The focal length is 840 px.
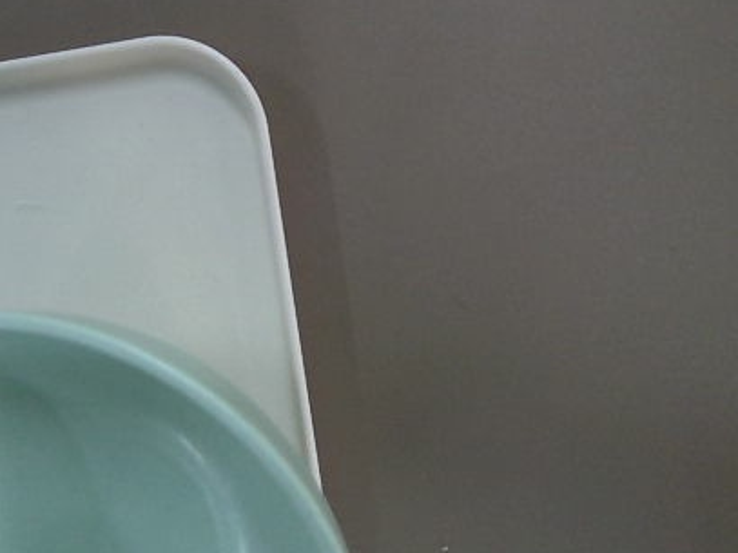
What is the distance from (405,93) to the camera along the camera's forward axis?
275 millimetres

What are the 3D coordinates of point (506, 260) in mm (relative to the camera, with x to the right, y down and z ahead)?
(45, -6, 285)

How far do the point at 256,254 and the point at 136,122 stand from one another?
0.06 m

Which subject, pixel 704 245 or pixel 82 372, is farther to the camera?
pixel 704 245

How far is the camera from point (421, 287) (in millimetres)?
287

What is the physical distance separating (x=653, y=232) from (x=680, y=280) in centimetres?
1.8

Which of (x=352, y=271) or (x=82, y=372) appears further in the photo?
(x=352, y=271)

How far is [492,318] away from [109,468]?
13.6 centimetres

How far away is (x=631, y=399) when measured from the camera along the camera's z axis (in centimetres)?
29.2

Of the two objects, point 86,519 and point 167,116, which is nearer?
point 86,519

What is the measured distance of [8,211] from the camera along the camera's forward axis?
0.930ft

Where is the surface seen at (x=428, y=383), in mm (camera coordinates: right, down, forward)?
(20, 36, 293)

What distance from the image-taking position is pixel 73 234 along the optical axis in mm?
285

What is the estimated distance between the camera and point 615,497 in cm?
29.9

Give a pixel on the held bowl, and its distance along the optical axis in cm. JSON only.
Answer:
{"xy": [19, 499], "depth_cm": 21.0}

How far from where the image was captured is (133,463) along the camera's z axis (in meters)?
0.21

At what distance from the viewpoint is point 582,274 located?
285mm
